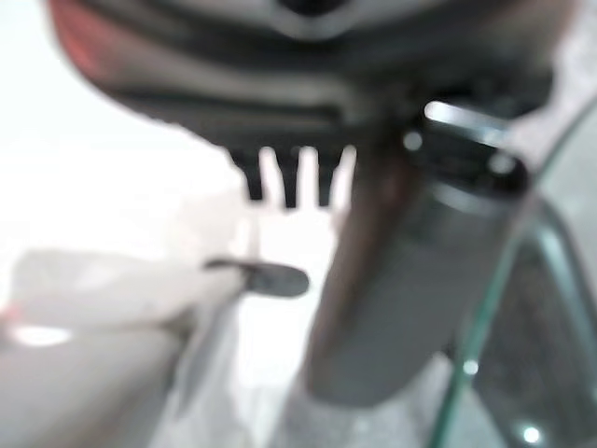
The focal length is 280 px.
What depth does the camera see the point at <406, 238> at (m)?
0.058m
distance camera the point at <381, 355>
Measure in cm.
9.5cm
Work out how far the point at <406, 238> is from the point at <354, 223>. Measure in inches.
0.7in
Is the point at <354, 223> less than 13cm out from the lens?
yes
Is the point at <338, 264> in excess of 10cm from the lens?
no
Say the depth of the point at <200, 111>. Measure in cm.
6.5cm
